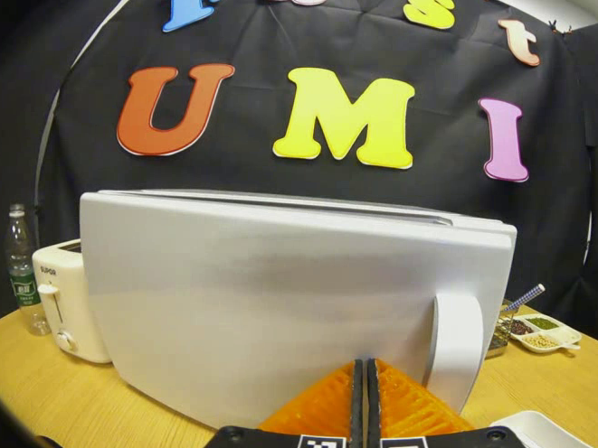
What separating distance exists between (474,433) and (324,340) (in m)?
0.095

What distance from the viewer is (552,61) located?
2.023 feet

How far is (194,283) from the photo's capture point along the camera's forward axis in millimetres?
155

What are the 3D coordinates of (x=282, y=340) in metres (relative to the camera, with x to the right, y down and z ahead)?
(-0.012, 0.070, 0.146)

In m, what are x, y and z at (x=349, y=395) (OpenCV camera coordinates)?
(0.017, 0.083, 0.103)

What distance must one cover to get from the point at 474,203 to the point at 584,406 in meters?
0.613

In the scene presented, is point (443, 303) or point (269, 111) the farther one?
point (269, 111)

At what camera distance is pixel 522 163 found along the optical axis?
63.7 centimetres

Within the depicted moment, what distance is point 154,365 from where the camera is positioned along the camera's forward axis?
0.182 metres

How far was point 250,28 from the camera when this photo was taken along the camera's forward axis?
64.5cm

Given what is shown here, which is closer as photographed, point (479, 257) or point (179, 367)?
point (479, 257)

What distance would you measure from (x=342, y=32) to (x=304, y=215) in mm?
813

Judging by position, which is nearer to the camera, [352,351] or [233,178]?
[352,351]

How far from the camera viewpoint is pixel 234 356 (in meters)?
0.156

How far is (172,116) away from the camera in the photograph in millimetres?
641

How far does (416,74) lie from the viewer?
0.664 meters

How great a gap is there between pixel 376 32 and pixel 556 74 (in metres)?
0.725
